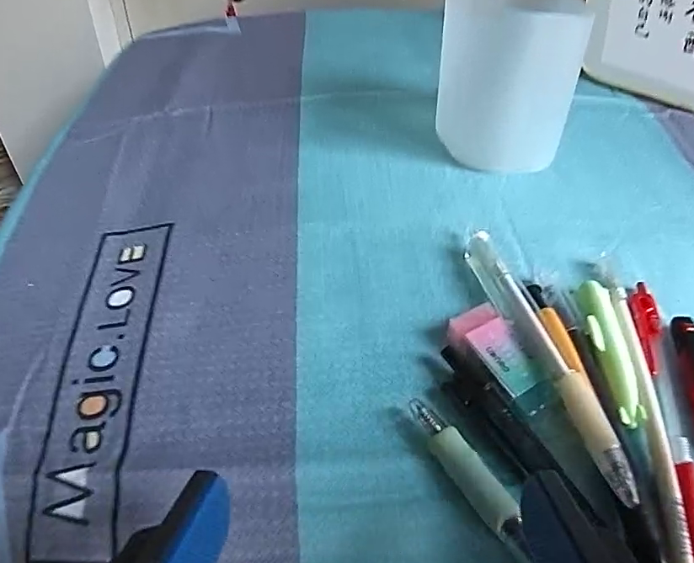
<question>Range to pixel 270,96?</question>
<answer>0.328 meters.</answer>
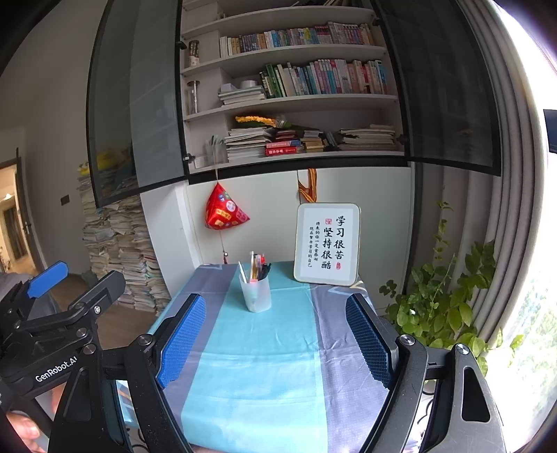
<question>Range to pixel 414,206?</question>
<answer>0.859 meters.</answer>
